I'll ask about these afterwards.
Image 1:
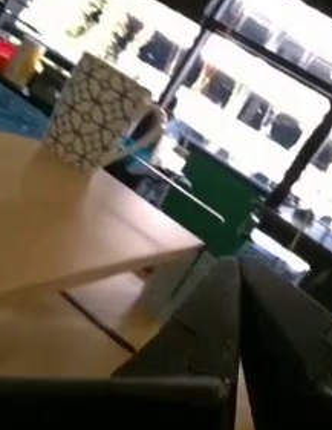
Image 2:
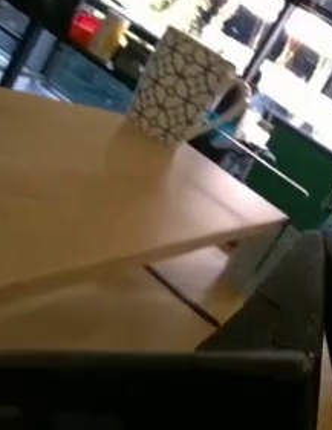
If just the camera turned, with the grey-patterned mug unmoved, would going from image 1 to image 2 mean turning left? yes
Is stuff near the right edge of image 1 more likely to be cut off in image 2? yes
